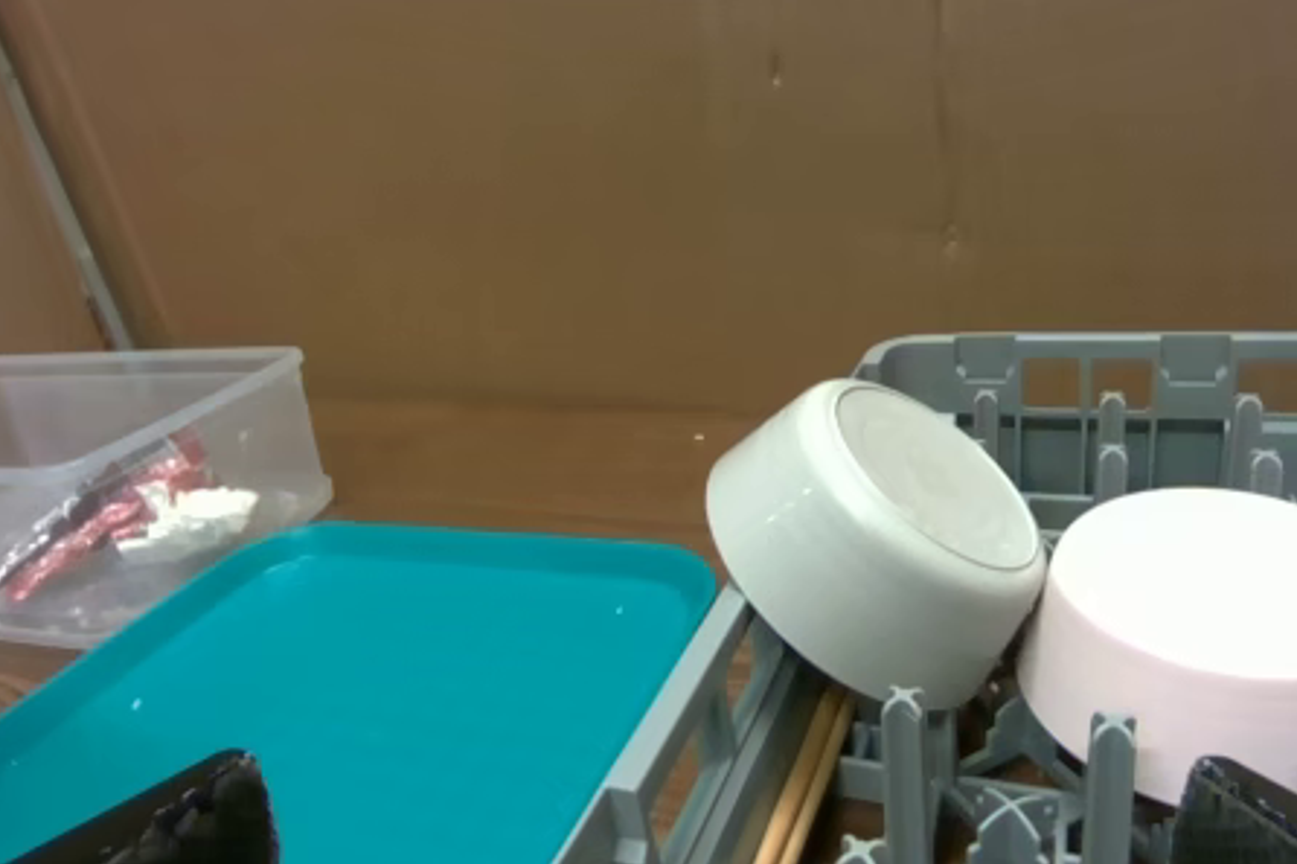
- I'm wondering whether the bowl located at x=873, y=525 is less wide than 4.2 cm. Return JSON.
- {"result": false}
